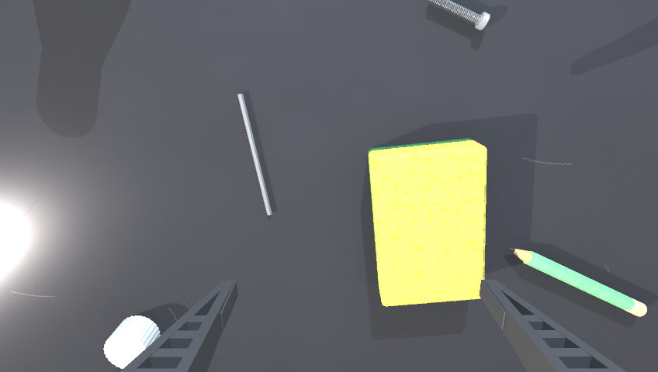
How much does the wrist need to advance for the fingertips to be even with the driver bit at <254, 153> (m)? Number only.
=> 0.116
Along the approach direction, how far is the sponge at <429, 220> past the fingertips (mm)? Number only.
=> 92
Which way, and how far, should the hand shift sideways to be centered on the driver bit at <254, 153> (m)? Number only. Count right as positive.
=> -0.062
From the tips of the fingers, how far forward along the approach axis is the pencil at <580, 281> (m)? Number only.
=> 0.108
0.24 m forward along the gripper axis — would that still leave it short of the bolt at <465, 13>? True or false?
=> False.
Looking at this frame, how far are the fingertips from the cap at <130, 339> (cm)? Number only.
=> 21.6
